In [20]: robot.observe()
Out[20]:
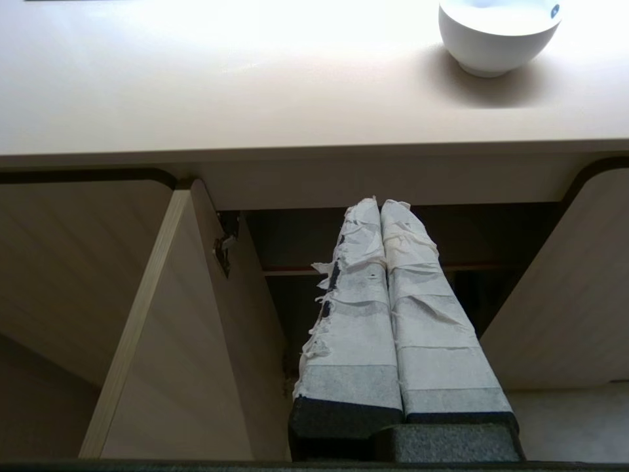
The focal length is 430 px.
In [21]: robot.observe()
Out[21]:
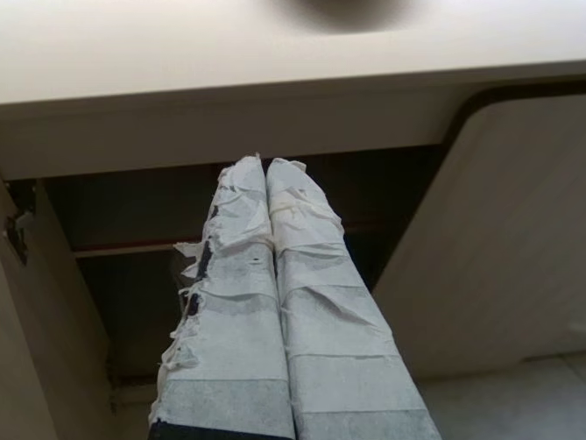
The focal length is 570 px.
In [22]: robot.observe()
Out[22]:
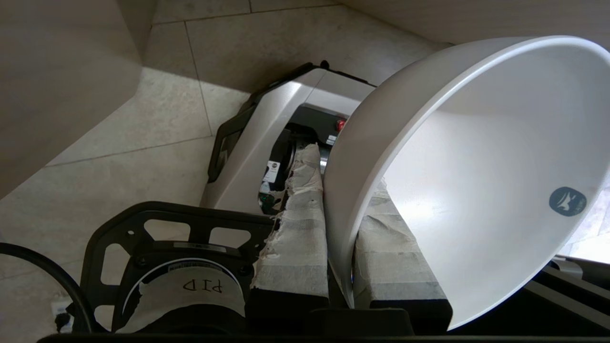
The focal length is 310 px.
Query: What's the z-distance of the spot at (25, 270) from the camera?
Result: about 99.9 cm
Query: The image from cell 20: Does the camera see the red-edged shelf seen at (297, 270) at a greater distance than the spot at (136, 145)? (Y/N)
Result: Y
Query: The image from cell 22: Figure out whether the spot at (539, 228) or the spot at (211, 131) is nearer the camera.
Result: the spot at (539, 228)
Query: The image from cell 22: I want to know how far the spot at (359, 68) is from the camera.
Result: about 101.8 cm
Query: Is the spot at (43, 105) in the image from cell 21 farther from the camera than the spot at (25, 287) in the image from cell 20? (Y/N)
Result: N
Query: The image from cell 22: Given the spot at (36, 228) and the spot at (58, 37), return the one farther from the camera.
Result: the spot at (36, 228)
